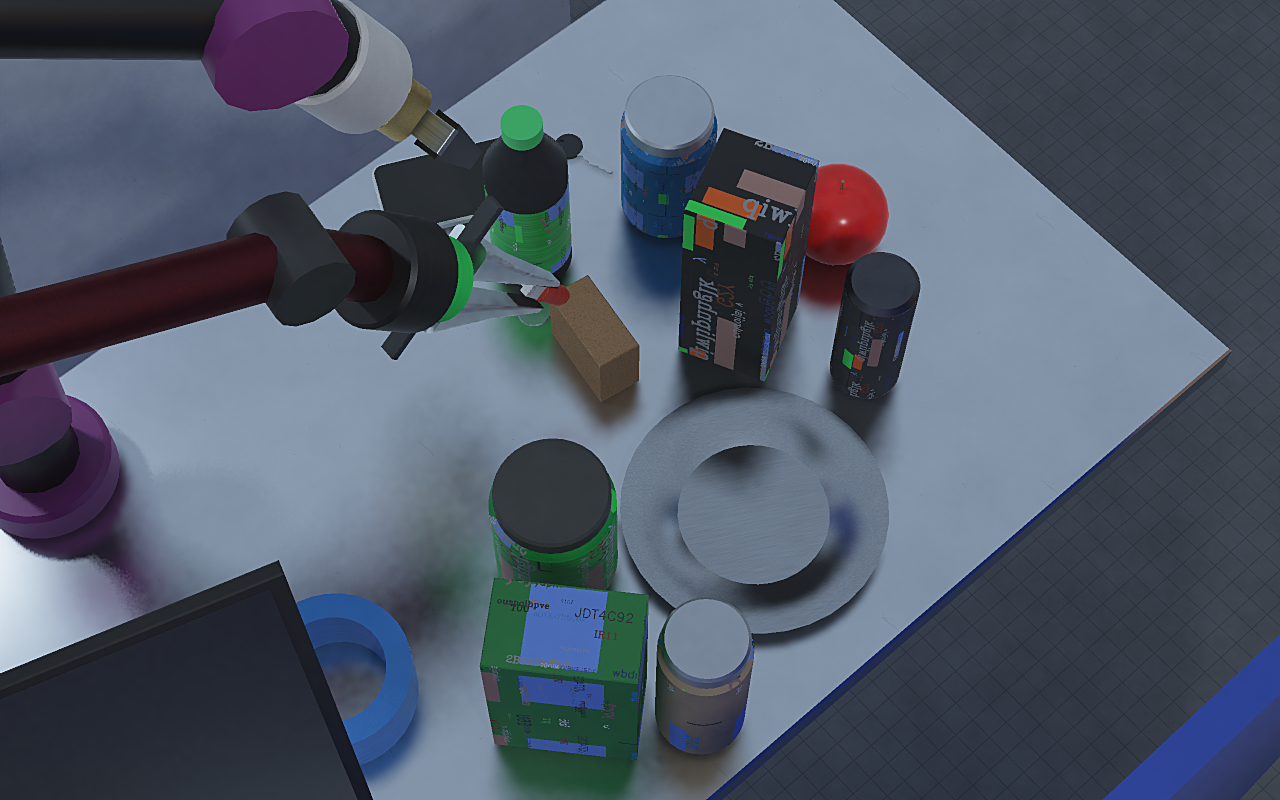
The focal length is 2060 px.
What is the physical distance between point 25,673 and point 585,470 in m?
0.518

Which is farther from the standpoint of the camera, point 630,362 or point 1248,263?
point 1248,263

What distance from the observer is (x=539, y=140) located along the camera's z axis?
1458 mm

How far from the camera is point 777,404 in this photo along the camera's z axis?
1.538m

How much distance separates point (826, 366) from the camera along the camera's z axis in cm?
156.8

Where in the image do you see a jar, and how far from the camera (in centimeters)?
(703, 675), 129.9 centimeters

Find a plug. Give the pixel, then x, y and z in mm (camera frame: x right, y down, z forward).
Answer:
[547,294], at (-64, -73, 1428)

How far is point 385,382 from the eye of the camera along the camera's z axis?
1.560m

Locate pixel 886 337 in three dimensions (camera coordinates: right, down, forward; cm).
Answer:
(17.5, -4.4, 146.6)

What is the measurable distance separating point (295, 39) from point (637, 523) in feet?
1.619

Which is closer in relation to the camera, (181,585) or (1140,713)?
(181,585)

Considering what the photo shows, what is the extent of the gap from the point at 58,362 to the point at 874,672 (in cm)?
99.2

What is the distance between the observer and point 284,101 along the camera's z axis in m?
1.182

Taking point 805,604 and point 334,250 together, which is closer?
point 334,250

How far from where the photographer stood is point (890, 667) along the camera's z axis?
2402 millimetres

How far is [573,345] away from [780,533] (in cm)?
20.9

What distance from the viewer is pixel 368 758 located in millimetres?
1419

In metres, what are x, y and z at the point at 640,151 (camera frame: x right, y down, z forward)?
(0.000, -0.184, 1.525)

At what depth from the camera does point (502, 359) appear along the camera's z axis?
1.570m
